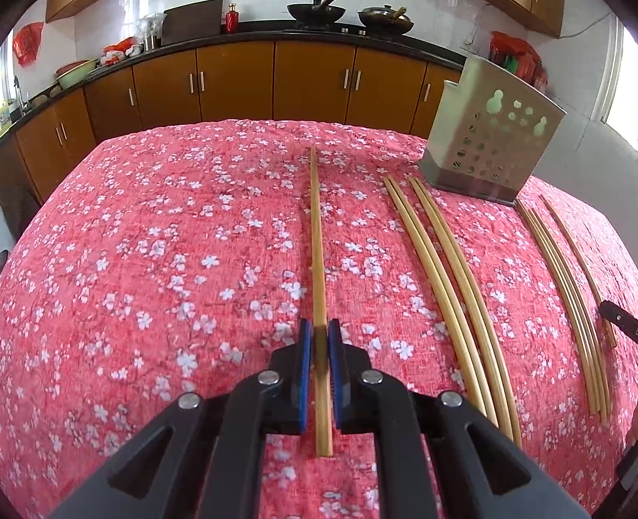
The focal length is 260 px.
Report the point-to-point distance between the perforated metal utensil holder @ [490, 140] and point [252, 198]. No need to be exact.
Roughly 9 in.

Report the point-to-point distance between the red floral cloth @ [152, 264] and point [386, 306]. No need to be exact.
Roughly 6 in.

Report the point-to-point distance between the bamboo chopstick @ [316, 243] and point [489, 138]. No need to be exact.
Roughly 8 in.

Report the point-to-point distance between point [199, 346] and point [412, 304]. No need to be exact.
Roughly 5 in.

